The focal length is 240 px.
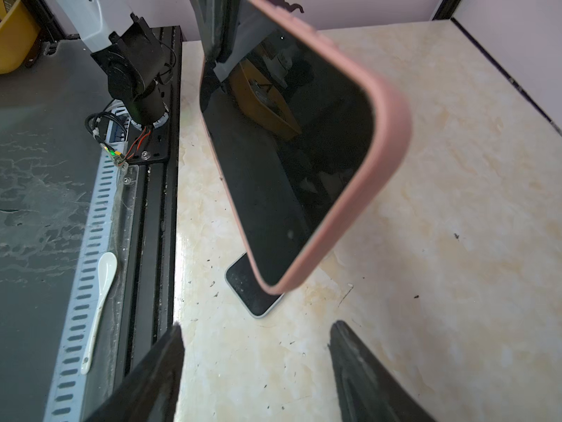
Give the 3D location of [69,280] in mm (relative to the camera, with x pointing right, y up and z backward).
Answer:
(-284, -86, -290)

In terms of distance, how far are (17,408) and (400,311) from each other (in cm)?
45.0

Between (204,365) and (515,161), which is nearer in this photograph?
(204,365)

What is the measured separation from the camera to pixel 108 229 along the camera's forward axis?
32.5 cm

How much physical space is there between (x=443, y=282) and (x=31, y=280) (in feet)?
1.811

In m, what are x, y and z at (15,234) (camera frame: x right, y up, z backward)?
(-0.390, -0.033, -0.307)

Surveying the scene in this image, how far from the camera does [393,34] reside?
2.018ft

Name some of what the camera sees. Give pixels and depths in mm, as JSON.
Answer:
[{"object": "phone", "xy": [286, 145], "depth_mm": 76}]

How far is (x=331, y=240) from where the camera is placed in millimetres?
69

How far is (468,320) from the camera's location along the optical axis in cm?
32.6

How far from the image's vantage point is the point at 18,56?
0.444 meters

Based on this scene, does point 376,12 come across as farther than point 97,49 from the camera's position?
Yes

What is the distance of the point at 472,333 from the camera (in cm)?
32.0

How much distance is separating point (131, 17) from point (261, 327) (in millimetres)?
423

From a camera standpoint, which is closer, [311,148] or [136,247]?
[311,148]

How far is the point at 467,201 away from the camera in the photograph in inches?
16.01

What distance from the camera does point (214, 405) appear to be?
258 mm

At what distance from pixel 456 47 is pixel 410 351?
661 mm
